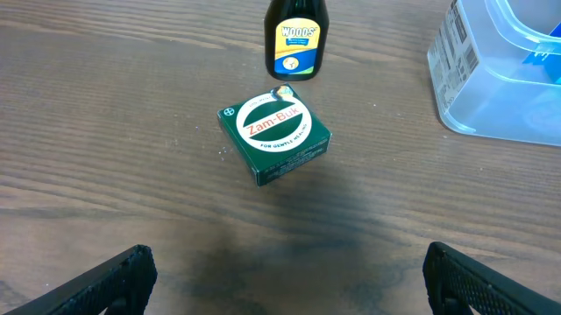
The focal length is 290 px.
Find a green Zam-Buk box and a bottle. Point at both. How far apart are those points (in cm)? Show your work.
Green Zam-Buk box: at (279, 135), depth ≈ 20.9 cm
Bottle: at (296, 18), depth ≈ 21.9 cm
Difference across the image ≈ 9.2 cm
Depth difference = 21.9 − 20.9 = 1.0 cm
Straight-line distance = √(difference across the image² + depth difference²) = √(9.2² + 1.0²) = 9.3 cm
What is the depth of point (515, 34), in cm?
16.8
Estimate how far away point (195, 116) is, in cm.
24.6
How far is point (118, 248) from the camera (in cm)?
18.8
